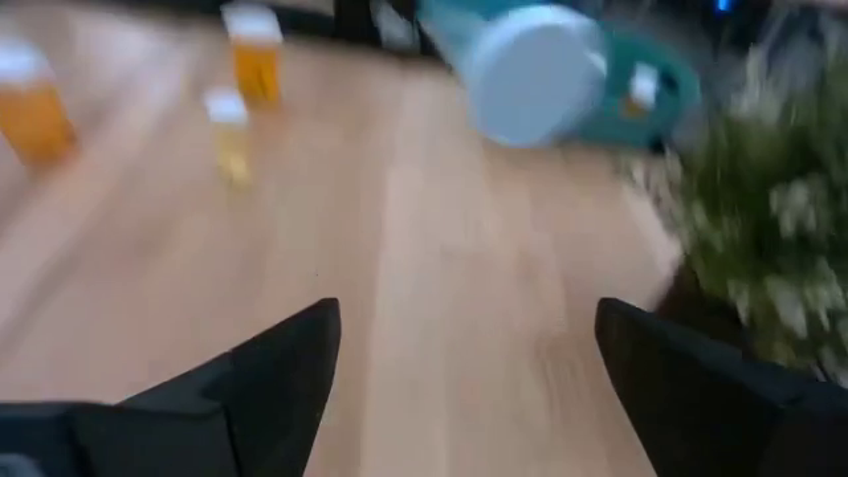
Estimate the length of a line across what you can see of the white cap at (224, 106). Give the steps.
Real size ≈ 2.5 cm
Edges: (207, 106), (245, 106)
Size in pixels = 245 - 207 = 38 px
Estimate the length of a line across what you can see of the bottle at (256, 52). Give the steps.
Real size ≈ 4.2 cm
Edges: (234, 57), (281, 48)
Size in pixels = √((281 - 234)² + (57 - 48)²) = 48 px
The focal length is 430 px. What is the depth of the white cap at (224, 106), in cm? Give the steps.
Distance = focal length · real size / size in pixels = 430 · 2.5 / 38 = 28.3 cm
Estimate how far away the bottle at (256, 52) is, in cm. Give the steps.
Distance = focal length · real size / size in pixels = 430 · 4.2 / 48 = 37.6 cm
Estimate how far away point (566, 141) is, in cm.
47.4
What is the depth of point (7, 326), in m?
0.230
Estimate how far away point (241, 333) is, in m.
0.253
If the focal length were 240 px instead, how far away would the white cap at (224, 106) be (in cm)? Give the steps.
Distance = focal length · real size / size in pixels = 240 · 2.5 / 38 = 15.8 cm
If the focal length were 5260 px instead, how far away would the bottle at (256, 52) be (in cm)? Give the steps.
Distance = focal length · real size / size in pixels = 5260 · 4.2 / 48 = 460.2 cm
